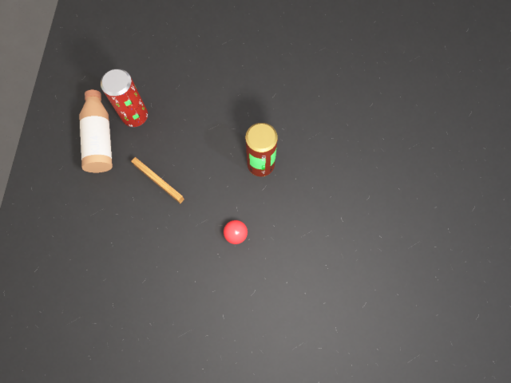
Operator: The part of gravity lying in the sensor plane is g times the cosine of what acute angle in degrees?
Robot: 73 degrees
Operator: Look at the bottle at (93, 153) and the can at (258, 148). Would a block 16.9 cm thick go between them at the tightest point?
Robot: Yes
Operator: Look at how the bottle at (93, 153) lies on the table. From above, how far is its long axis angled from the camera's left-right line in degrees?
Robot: 81 degrees
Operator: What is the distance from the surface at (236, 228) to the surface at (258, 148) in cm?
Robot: 15.0 cm
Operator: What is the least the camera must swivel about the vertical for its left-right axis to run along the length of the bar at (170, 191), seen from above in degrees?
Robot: 40 degrees
